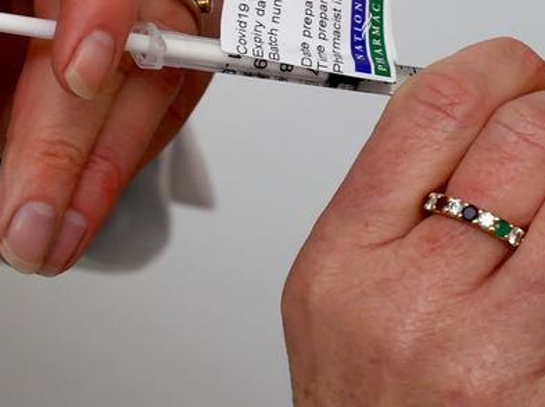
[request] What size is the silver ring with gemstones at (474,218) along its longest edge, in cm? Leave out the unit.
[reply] 1.9
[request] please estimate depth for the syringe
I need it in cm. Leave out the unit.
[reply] 33.7
